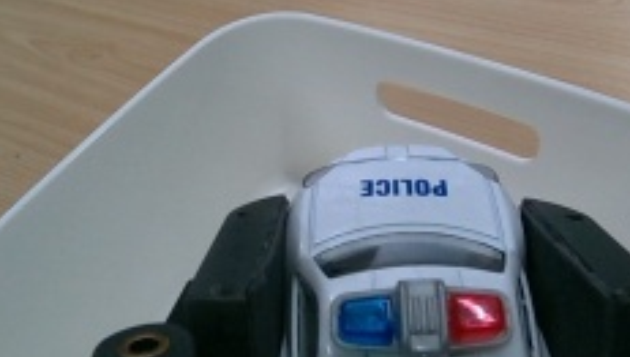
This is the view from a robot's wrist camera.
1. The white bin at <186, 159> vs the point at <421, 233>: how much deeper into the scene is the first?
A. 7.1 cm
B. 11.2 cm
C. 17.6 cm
C. 17.6 cm
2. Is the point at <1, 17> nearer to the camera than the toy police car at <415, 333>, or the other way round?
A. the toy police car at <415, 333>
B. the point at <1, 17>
A. the toy police car at <415, 333>
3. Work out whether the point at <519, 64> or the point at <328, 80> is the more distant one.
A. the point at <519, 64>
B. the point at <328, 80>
A. the point at <519, 64>
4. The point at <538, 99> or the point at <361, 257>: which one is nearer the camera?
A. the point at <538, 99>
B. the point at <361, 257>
B. the point at <361, 257>
